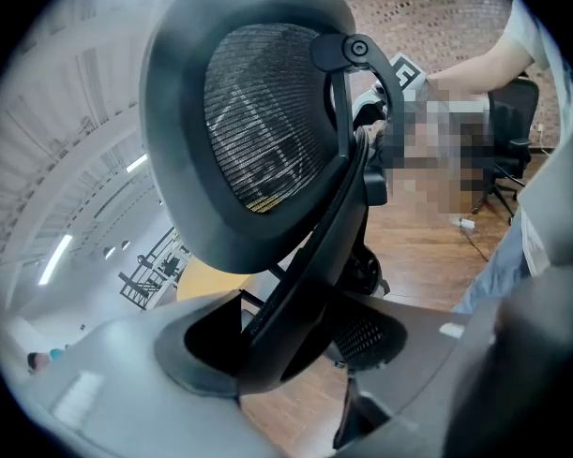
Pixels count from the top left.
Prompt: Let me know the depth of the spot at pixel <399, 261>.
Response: approx. 93.1 centimetres

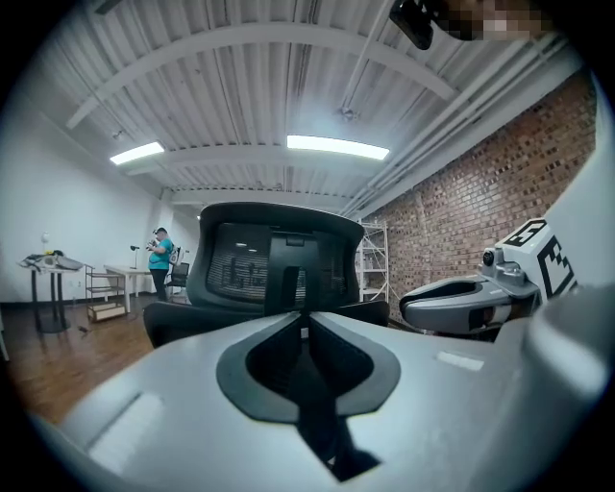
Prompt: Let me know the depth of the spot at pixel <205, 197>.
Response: approx. 341.2 centimetres

